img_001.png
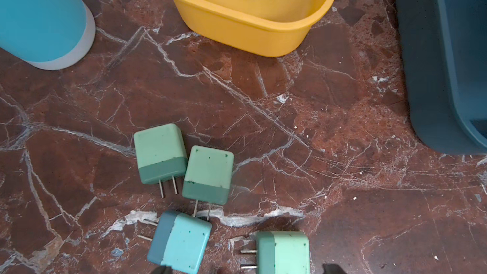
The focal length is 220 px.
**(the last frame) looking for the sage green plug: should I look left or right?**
Left

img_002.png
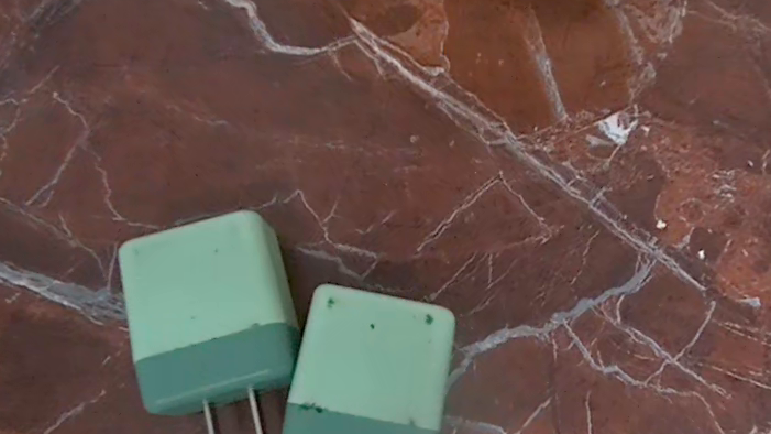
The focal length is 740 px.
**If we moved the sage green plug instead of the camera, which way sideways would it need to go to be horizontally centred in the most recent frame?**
Right

